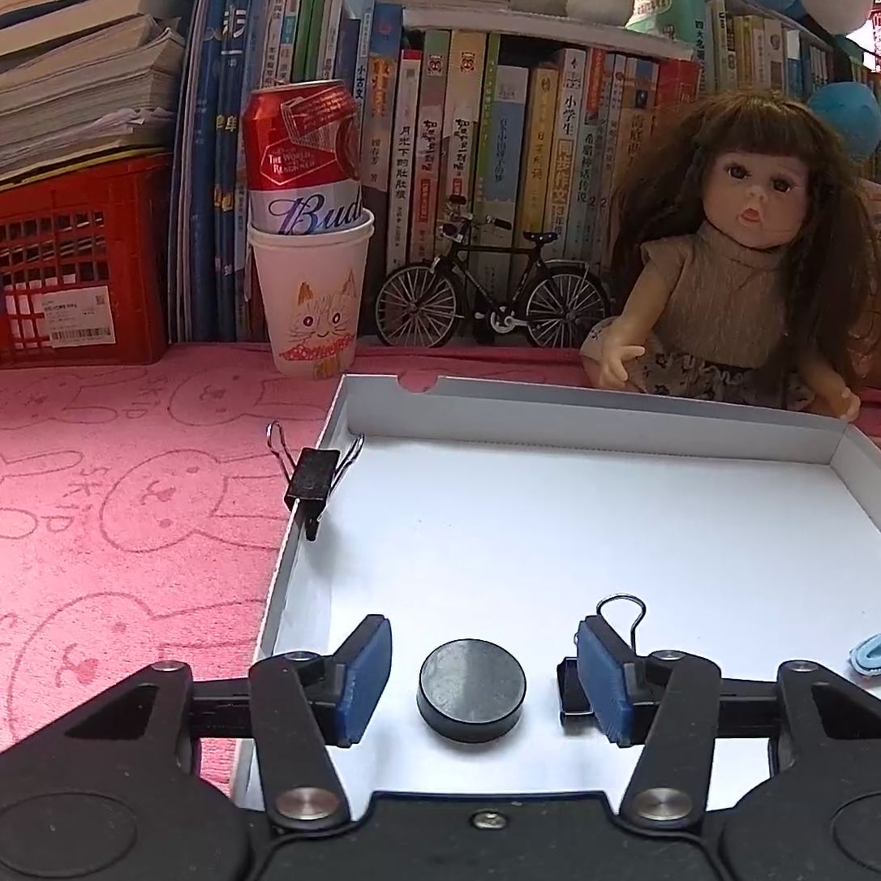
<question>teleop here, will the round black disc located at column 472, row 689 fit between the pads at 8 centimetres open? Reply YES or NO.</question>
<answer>YES</answer>
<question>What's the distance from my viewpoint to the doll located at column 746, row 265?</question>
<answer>33.3 centimetres</answer>
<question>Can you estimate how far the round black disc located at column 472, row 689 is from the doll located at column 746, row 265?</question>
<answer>30.0 centimetres</answer>
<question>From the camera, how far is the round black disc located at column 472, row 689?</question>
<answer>17.5 centimetres</answer>
